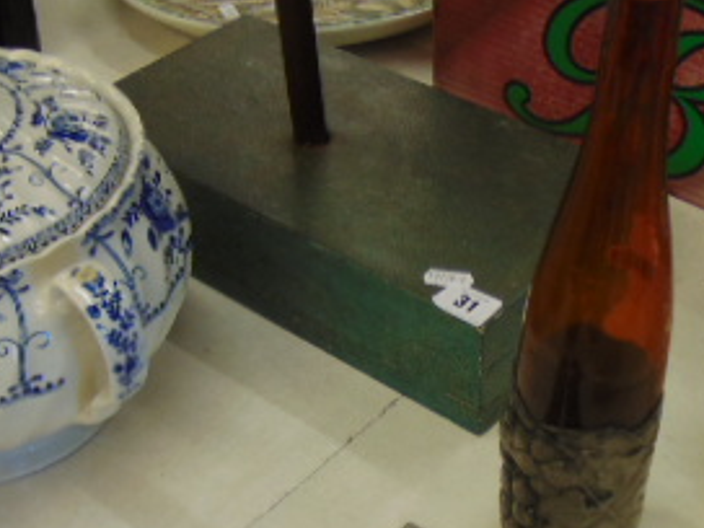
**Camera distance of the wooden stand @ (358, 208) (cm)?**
I'd say 85.0 cm.

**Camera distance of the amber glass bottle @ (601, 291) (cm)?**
I'd say 66.9 cm.

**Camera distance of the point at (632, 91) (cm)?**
I'd say 59.3 cm.

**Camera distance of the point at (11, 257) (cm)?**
I'd say 69.9 cm.

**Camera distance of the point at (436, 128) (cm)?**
I'd say 90.0 cm.

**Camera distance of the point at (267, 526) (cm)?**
I'd say 79.8 cm.

